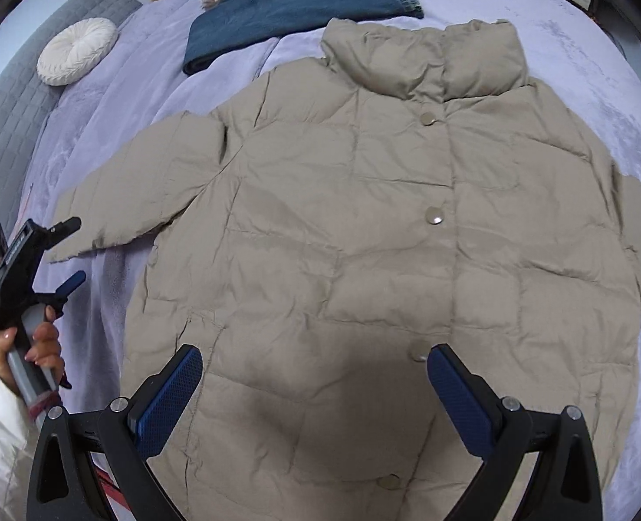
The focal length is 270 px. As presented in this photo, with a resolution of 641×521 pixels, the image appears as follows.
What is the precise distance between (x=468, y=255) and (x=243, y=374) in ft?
0.643

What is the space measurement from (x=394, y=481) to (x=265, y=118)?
35.1 centimetres

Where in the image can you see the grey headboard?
(4, 113)

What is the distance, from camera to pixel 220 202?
0.235 metres

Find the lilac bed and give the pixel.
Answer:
(103, 118)

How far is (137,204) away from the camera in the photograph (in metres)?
0.245

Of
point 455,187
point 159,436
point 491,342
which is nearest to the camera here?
point 159,436

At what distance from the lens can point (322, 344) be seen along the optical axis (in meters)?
0.172

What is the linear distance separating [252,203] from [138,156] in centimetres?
19.9

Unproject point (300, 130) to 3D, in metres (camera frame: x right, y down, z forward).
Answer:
(-0.019, -0.129, 0.242)

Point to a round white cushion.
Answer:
(77, 50)

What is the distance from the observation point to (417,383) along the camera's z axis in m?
0.154

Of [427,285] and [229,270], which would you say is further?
[229,270]

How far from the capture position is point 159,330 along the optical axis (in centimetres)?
21.8

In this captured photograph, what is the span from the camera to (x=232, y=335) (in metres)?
0.201

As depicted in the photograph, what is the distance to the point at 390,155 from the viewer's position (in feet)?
0.718

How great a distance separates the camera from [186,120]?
26.5 cm

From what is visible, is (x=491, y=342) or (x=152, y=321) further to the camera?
(x=152, y=321)

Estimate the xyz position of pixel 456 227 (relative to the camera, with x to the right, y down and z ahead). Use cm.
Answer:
(10.7, -2.7, 19.0)

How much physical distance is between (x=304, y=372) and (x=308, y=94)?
0.260 m

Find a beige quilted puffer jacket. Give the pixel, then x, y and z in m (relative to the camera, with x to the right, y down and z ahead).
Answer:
[364,244], at (0.034, -0.012, 0.204)
